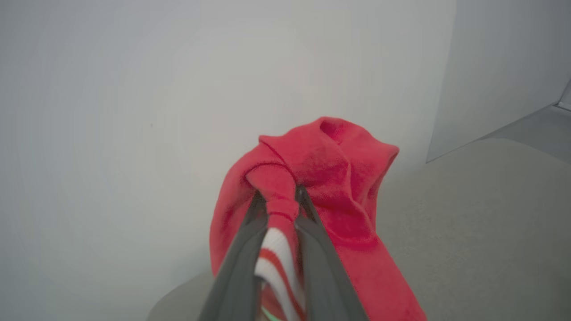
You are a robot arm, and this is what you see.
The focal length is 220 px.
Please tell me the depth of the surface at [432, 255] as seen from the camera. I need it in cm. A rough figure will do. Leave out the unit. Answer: 40
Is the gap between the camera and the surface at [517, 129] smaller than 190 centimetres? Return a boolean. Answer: true
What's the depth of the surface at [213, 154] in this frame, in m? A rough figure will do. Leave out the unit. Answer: 0.46
